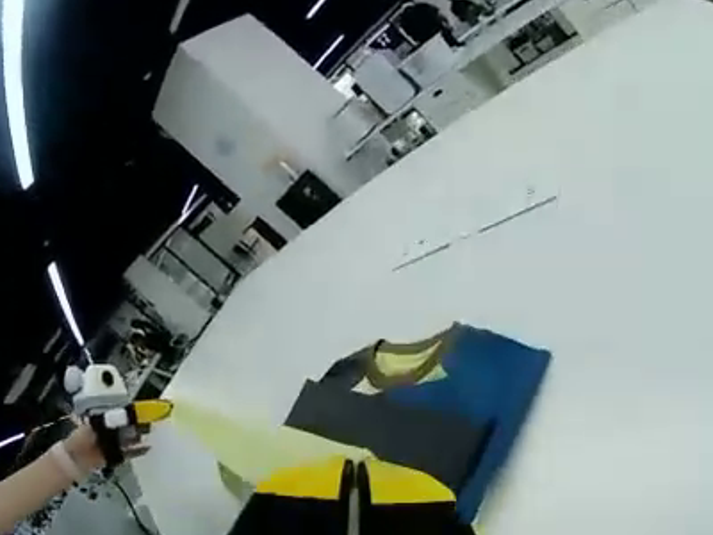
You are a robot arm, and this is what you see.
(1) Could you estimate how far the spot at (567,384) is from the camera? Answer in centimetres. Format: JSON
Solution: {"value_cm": 22.2}
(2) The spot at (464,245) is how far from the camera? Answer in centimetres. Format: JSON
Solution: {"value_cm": 47.7}
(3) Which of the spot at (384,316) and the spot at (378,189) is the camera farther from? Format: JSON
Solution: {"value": "spot at (378,189)"}
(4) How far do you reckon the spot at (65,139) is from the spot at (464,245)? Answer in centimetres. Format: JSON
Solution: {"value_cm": 341.5}
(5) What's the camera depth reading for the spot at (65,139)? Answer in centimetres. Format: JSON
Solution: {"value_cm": 236.7}
